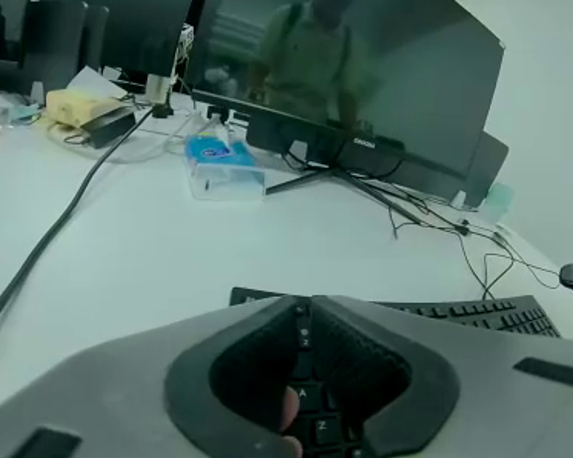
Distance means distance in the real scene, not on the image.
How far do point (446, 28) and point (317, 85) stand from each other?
0.982ft

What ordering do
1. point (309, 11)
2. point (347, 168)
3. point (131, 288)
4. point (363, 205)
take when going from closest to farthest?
point (131, 288) → point (309, 11) → point (363, 205) → point (347, 168)

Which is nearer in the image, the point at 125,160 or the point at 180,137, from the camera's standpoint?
the point at 125,160

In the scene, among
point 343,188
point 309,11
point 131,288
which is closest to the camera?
point 131,288

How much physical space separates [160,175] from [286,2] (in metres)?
0.319

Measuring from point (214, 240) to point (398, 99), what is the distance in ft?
1.240

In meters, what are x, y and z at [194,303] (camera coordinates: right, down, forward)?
(-0.072, 0.060, 0.178)

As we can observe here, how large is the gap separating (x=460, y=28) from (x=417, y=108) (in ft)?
0.678

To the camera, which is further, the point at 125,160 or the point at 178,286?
the point at 125,160

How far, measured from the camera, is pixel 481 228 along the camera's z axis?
540 millimetres

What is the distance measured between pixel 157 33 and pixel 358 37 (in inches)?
22.01

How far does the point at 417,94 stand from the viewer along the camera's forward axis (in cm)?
34.0

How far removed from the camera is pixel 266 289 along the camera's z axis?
211 mm

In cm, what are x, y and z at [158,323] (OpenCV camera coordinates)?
(-9.0, 7.0, 15.5)

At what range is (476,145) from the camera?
415mm

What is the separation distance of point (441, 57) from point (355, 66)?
0.633 ft

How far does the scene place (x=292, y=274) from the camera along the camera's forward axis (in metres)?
0.237

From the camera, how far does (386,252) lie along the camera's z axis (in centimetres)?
31.5

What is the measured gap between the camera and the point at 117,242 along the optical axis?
0.633ft

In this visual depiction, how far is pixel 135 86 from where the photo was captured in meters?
0.684

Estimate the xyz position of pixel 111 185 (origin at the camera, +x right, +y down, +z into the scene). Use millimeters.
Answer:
(-218, -46, 248)

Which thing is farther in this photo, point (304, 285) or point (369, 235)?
point (369, 235)

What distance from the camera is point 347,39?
0.916 feet
